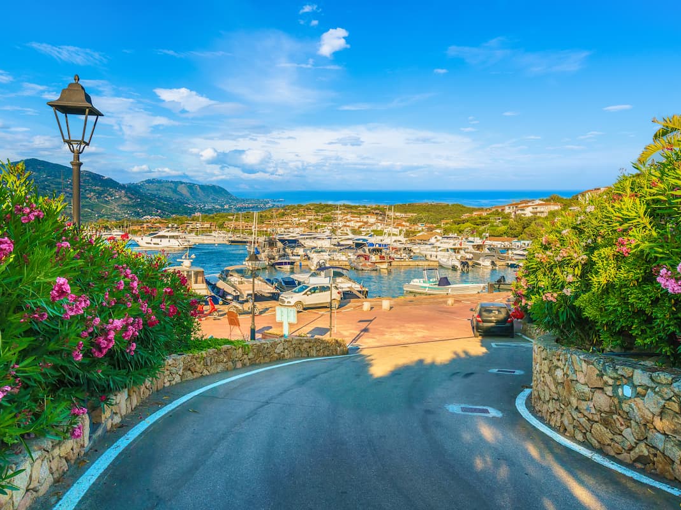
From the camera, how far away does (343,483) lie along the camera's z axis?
17.6 feet

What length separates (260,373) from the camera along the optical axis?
40.4 feet

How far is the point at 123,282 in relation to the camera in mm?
6589

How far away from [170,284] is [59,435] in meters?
5.82

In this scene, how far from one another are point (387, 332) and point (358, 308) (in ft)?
30.0

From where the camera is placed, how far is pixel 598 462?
6.22m

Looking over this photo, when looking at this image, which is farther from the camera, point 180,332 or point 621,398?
point 180,332

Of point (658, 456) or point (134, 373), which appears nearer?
point (658, 456)

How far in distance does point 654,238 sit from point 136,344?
7237mm

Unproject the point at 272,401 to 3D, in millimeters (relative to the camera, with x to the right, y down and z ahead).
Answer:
(-1235, 2670, 8907)

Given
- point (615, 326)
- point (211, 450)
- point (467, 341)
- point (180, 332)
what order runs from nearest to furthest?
point (211, 450) < point (615, 326) < point (180, 332) < point (467, 341)

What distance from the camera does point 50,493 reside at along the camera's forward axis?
186 inches

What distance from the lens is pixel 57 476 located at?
16.3 feet

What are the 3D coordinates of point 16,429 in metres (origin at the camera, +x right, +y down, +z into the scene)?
(-2.55, 1.38, 3.81)

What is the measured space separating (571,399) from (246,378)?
6.87 m

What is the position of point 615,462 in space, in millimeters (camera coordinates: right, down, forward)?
(3441, 2602, 6203)

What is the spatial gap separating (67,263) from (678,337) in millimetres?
7243

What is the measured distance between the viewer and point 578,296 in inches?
332

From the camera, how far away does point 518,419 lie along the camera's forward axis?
322 inches

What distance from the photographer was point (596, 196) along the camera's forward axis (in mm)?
9084

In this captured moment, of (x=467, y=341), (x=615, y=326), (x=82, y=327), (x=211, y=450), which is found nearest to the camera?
(x=82, y=327)

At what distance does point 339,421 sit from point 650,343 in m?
4.57

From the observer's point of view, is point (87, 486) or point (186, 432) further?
point (186, 432)
